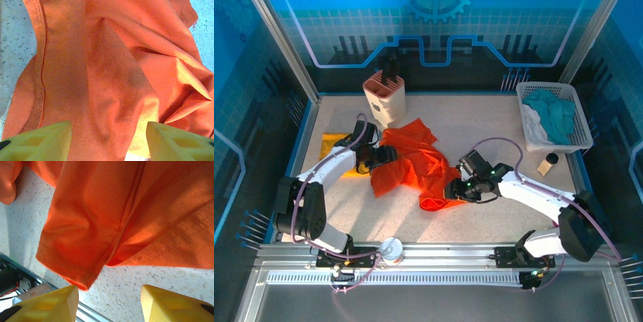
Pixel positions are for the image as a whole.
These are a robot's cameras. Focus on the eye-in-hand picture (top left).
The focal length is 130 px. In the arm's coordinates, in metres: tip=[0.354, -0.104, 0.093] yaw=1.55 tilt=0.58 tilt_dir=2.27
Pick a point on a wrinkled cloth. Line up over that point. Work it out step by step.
Wrinkled cloth: pixel (110, 67)
Spot straight below the gripper: (86, 106)
Error right in the picture ≈ 0.030 m
Error up in the picture ≈ 0.043 m
Picture right, in the arm's axes = (cos(yaw), sin(yaw)) = (cos(1.55), sin(1.55)) = (0.021, 1.000)
Picture up, in the arm's axes = (-sin(yaw), cos(yaw)) = (-1.000, 0.021)
Move = error right × picture right + error up × picture up = 0.030 × (0.021, 1.000) + 0.043 × (-1.000, 0.021) = (-0.042, 0.031) m
Target = tip + move = (0.354, -0.104) + (-0.042, 0.031) = (0.312, -0.073) m
Length of the move = √((-0.042)² + 0.031²) = 0.052 m
Already lined up (within 0.02 m)? 0.052 ≥ 0.02, so no
